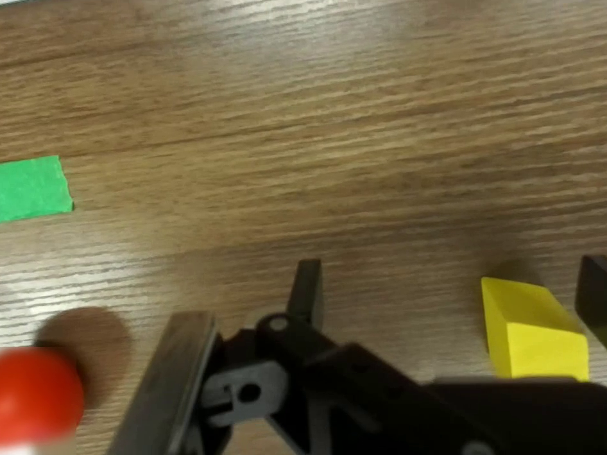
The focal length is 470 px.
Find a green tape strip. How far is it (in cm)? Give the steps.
Location: (15, 192)
Endpoints: (7, 162), (15, 220)
Size in pixels = sqrt((15 - 7)**2 + (220 - 162)**2) = 59 px
Actual size ~ 2.4 cm
Depth = focal length * actual size / size in pixels = 470 * 2.4 / 59 = 19.1 cm
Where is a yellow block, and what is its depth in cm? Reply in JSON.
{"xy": [534, 332], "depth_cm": 16.1}
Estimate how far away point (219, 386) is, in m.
0.107
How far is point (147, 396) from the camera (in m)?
0.090
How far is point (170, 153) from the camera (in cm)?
18.9
